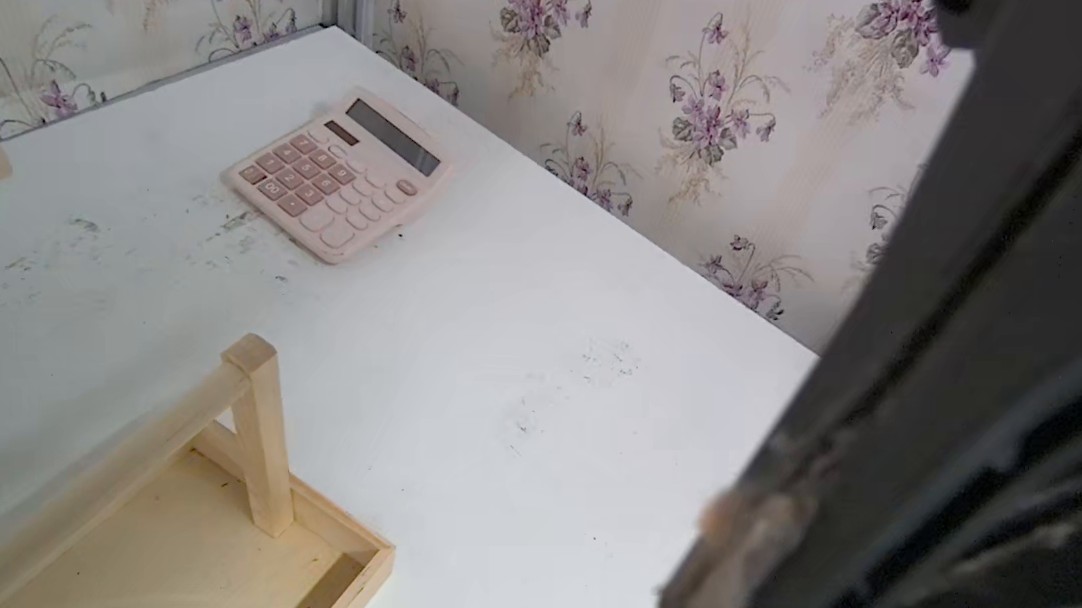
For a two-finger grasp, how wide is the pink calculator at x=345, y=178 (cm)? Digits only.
14.9
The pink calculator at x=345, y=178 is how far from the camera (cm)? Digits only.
56.9
